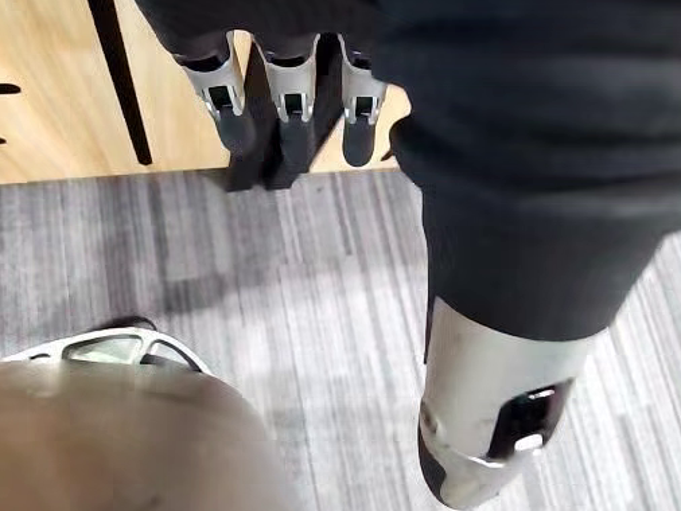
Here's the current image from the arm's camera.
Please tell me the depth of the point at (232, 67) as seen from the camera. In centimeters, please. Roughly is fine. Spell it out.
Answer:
fifteen centimetres
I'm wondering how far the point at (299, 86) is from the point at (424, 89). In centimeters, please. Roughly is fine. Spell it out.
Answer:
ten centimetres
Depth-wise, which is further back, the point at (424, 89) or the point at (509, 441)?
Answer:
the point at (509, 441)
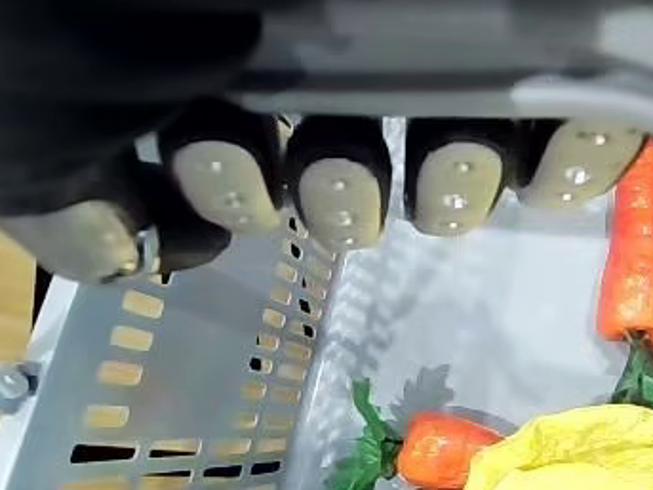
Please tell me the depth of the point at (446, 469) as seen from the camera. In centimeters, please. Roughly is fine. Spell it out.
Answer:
twenty-nine centimetres
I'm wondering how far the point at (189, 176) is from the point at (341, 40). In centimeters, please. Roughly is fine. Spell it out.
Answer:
three centimetres
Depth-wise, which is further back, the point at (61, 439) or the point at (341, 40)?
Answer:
the point at (61, 439)
